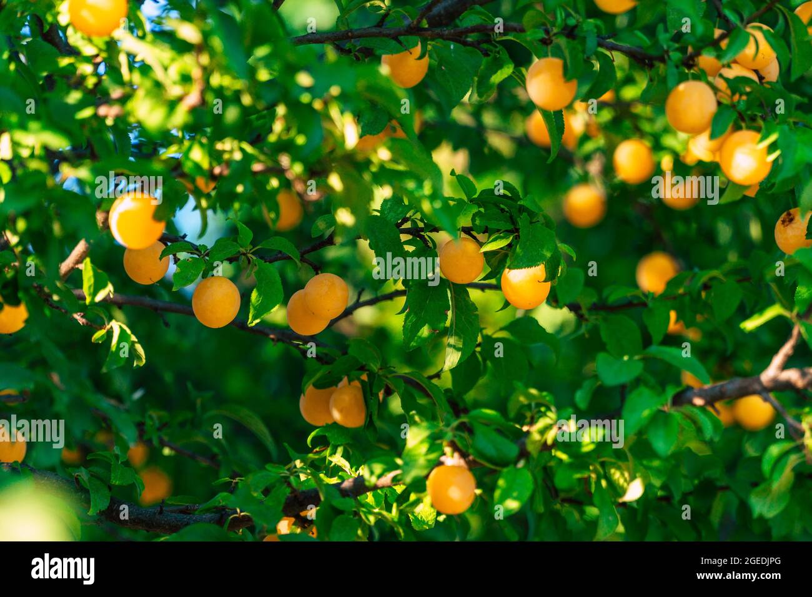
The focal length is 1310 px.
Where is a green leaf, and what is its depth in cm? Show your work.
Pixel: (460, 326)
Opposite edges: (453, 368), (463, 286)
Apparent span = √((463 − 453)² + (368 − 286)²) = 83 px
Actual span ≈ 4.9 cm
Depth = focal length × actual span / apparent span = 1310 × 4.9 / 83 = 77.3 cm
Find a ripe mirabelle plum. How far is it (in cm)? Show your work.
Pixel: (135, 220)
Opposite edges: (124, 194), (146, 247)
Apparent span = √((146 − 124)² + (247 − 194)²) = 57 px
Actual span ≈ 2.9 cm
Depth = focal length × actual span / apparent span = 1310 × 2.9 / 57 = 66.6 cm
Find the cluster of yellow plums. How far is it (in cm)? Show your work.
Pixel: (316, 304)
Opposite edges: (291, 328), (341, 280)
Apparent span = √((341 − 291)² + (328 − 280)²) = 69 px
Actual span ≈ 4.2 cm
Depth = focal length × actual span / apparent span = 1310 × 4.2 / 69 = 79.7 cm
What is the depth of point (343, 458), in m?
0.793
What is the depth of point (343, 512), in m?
0.697
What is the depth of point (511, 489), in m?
0.669
